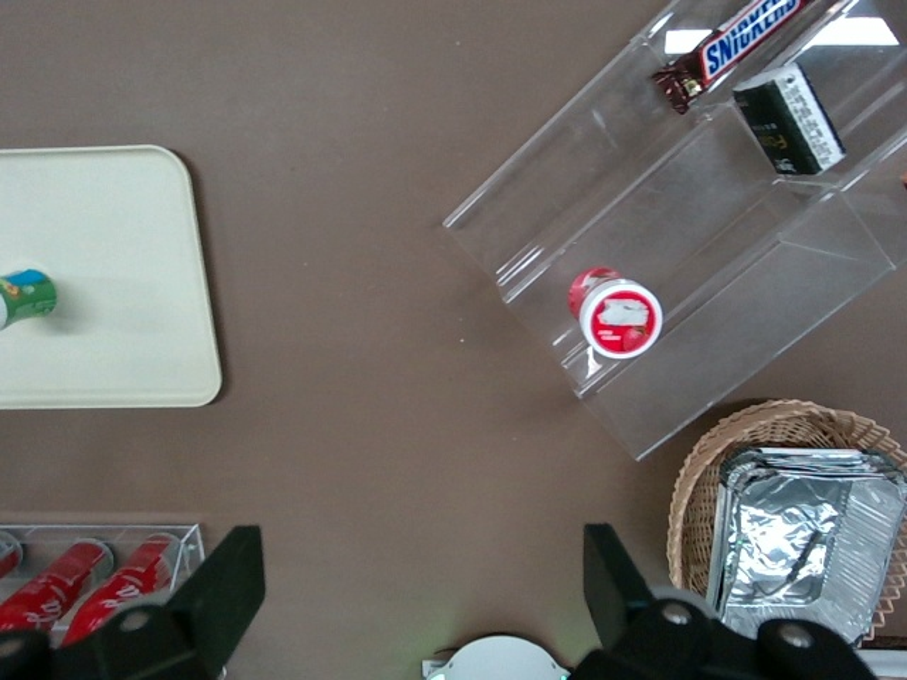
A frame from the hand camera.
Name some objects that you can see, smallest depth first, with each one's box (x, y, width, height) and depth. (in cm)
1. black box: [734, 64, 111, 110], 36.4 cm
2. red and white container: [568, 268, 95, 92], 37.6 cm
3. Snickers bar: [652, 0, 160, 113], 44.6 cm
4. green can: [0, 269, 57, 60], 52.7 cm
5. white plastic tray: [0, 146, 221, 262], 54.0 cm
6. red soda can: [0, 538, 113, 94], 54.5 cm
7. wicker basket: [667, 401, 240, 238], 54.6 cm
8. aluminum foil pan: [707, 449, 200, 194], 55.8 cm
9. red soda can: [62, 533, 118, 112], 56.9 cm
10. clear plastic tray: [0, 524, 205, 121], 64.7 cm

